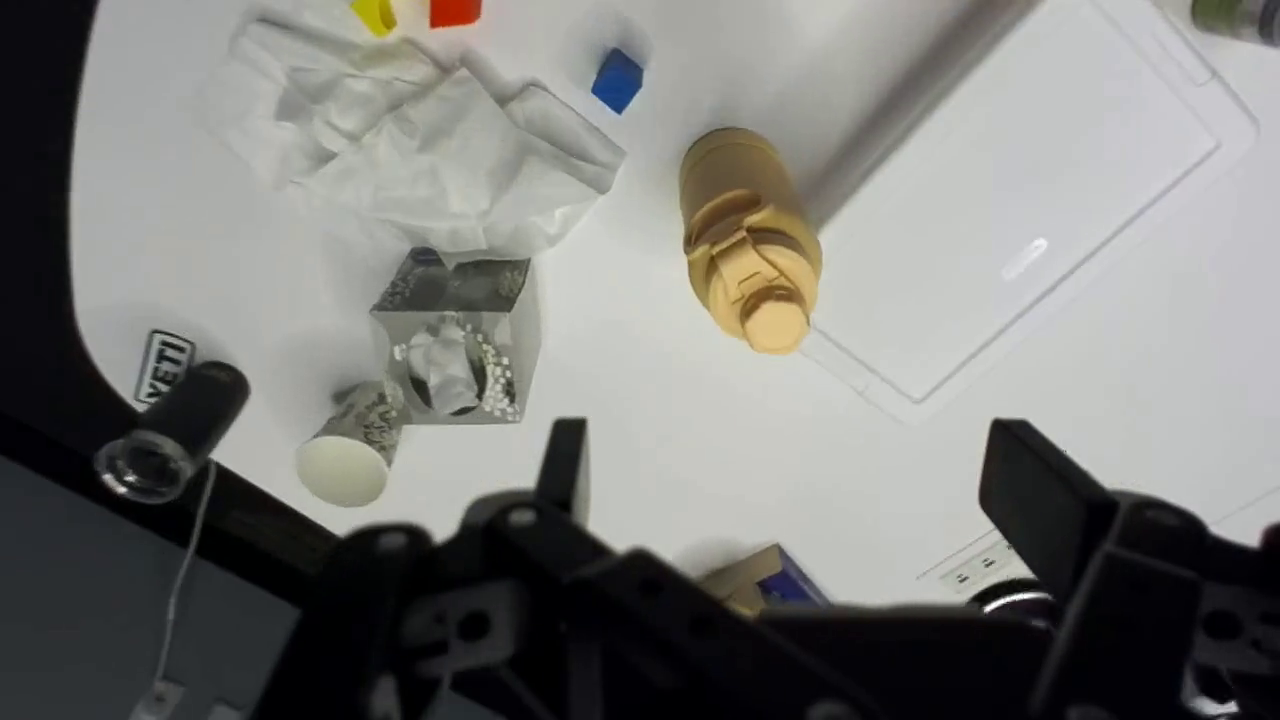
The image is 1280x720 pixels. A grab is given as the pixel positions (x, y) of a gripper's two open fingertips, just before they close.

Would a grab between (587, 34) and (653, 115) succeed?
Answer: Yes

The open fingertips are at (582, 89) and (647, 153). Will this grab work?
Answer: No

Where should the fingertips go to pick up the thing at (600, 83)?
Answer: [[590, 58], [645, 99]]

